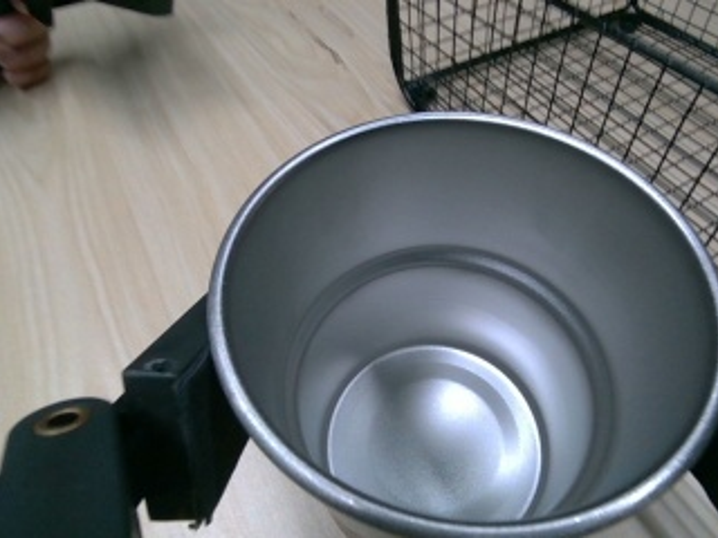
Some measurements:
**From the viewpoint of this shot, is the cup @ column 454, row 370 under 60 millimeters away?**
No.

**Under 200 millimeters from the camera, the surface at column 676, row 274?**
Yes.

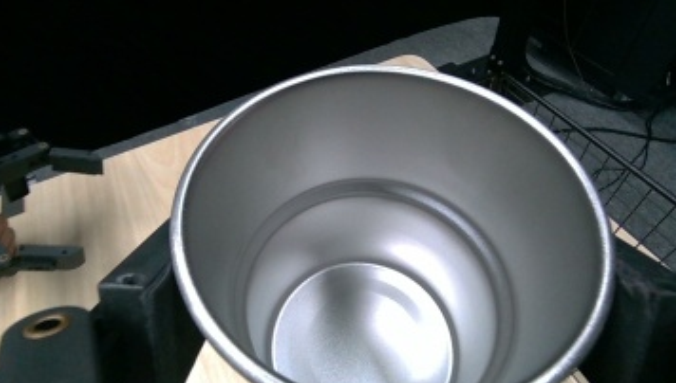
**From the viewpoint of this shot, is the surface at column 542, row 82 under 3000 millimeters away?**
Yes.

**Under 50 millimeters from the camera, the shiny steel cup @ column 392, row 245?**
No.

